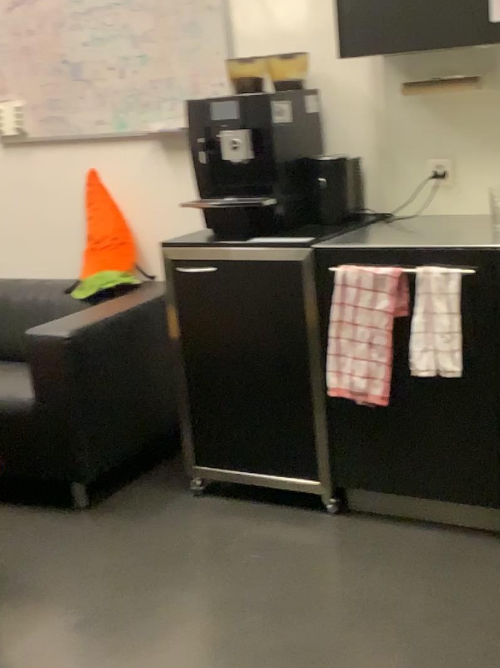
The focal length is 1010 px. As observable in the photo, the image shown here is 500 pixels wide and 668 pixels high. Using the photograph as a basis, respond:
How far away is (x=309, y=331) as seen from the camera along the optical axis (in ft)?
10.3

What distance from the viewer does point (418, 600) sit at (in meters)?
2.68

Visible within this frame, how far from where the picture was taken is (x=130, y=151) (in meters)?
4.02

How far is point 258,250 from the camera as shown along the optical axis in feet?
10.4

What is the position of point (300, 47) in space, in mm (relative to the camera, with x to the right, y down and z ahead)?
(179, -1014, 3580)

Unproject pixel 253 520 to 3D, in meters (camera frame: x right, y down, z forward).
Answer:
(0.01, 0.62, 3.33)

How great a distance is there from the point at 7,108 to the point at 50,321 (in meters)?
1.30

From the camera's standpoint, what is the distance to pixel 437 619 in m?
2.58

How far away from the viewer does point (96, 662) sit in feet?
8.33

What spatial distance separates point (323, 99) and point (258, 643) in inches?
75.4

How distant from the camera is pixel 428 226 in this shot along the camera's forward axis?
3359 millimetres

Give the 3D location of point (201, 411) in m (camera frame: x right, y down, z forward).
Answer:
(-0.17, 0.27, 3.52)

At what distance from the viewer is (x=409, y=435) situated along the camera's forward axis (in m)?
3.07

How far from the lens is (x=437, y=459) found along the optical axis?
3.04 metres
